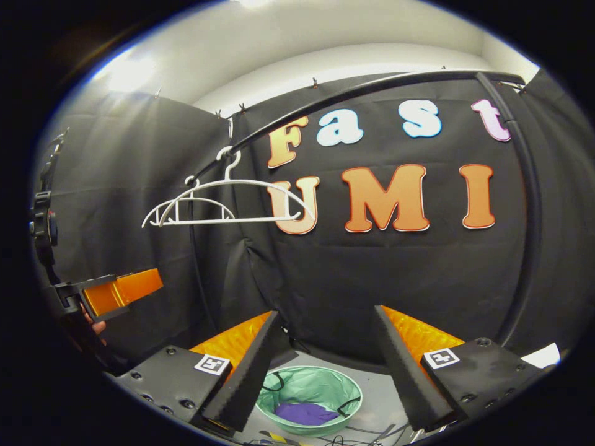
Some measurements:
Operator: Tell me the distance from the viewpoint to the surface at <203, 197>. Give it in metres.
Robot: The distance between the lens and the surface at <203, 197> is 1.140 metres.
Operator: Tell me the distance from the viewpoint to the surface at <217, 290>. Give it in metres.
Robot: The distance between the lens and the surface at <217, 290> is 1.161 metres.
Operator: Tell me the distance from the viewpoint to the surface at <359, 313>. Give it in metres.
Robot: The distance between the lens and the surface at <359, 313> is 0.884 metres.
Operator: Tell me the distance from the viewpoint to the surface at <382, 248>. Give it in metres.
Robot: The distance between the lens and the surface at <382, 248> is 0.815 metres.
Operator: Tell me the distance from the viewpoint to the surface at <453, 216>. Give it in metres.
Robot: The distance between the lens and the surface at <453, 216> is 0.628 metres.
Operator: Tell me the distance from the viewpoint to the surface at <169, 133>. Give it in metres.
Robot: The distance between the lens and the surface at <169, 133> is 0.969 metres.
